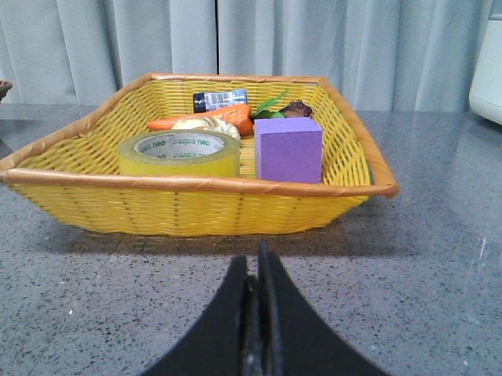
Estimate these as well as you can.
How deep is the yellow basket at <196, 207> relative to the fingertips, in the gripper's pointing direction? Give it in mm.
About 164 mm
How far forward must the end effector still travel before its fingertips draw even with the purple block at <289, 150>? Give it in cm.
About 25.3 cm
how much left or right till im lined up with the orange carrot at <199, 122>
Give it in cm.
Left: 6.3 cm
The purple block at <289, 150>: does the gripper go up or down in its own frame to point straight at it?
Down
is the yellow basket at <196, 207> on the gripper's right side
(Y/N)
N
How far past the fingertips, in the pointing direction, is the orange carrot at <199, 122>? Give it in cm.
About 34.6 cm
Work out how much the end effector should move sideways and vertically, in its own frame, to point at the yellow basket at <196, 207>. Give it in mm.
Left: 43 mm, then down: 51 mm
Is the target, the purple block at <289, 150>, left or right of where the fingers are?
Right
